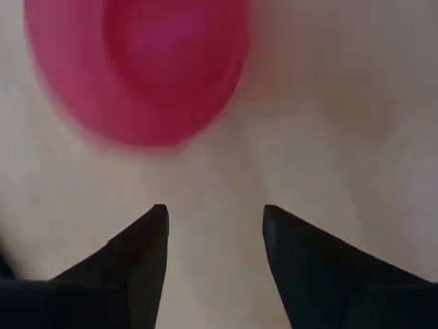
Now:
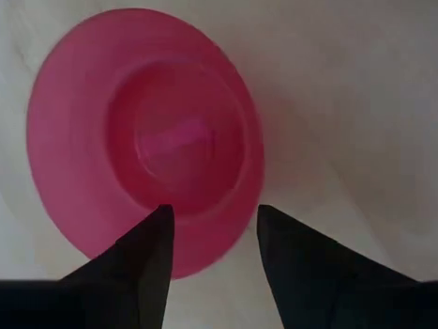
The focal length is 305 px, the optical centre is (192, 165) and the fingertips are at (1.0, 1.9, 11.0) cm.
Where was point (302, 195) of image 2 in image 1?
[273, 105]
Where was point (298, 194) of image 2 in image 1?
[270, 104]
